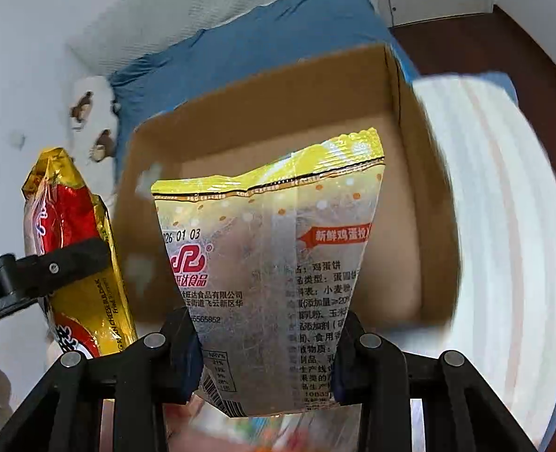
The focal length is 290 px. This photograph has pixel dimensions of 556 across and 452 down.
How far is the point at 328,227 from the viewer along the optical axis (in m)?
0.075

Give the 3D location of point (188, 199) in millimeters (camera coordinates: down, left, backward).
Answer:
(-8, 26, -80)

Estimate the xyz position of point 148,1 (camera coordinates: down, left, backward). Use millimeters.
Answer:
(-1158, 658, -1033)

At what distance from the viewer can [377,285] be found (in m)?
0.244

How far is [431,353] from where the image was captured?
210 mm

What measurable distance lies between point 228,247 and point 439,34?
1.906 meters

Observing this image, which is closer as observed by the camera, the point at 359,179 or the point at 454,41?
the point at 359,179

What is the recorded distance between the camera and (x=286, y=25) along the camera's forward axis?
0.942 m

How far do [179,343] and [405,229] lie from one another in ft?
0.740

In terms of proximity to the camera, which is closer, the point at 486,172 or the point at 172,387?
the point at 172,387

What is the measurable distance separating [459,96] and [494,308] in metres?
0.222

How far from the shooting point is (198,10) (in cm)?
114.4

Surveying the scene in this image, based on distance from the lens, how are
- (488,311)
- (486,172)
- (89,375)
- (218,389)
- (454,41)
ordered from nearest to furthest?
1. (89,375)
2. (218,389)
3. (488,311)
4. (486,172)
5. (454,41)

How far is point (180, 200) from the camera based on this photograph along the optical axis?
0.080 metres

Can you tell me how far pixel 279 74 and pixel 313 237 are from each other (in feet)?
0.834

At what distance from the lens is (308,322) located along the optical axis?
0.264 ft

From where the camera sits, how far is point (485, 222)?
0.216m
